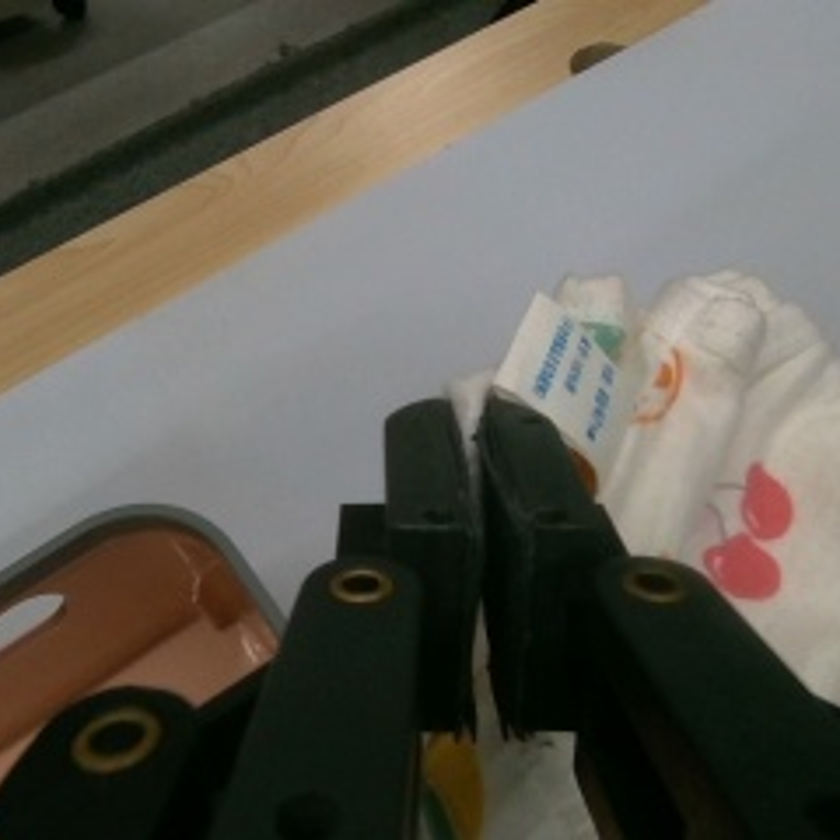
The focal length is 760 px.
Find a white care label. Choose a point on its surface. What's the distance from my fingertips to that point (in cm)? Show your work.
Where the fingertips would meet: at (450, 470), depth ≈ 11.4 cm
White care label: at (561, 376), depth ≈ 12.9 cm
Forward = object depth - fingertip depth = 12.9 - 11.4 = 1.5 cm
Right of the fingertips ≈ 2.0 cm
Down from the fingertips ≈ -1.5 cm
Distance = √(forward² + right² + down²) = √(1.5² + 2.0² + (-1.5)²) = 2.9 cm
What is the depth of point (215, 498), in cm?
33.8
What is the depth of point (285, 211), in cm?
45.1
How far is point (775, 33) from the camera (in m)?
0.477
